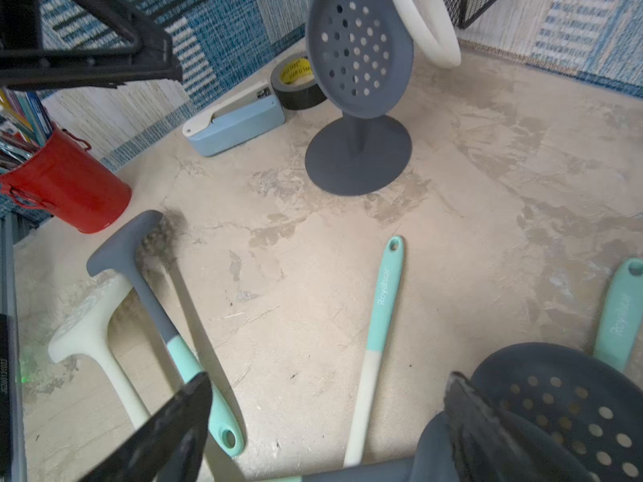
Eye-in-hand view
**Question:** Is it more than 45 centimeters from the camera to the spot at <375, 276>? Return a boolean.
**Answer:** False

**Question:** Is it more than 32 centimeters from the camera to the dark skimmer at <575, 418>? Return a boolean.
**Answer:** False

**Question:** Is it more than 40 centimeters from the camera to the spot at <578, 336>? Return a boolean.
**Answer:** False

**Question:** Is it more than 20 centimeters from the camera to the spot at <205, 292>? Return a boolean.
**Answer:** True

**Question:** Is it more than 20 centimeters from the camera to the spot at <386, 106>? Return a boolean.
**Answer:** True

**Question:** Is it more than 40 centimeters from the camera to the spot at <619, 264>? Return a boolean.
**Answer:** False

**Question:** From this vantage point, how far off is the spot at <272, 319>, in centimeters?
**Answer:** Approximately 27.7 centimeters

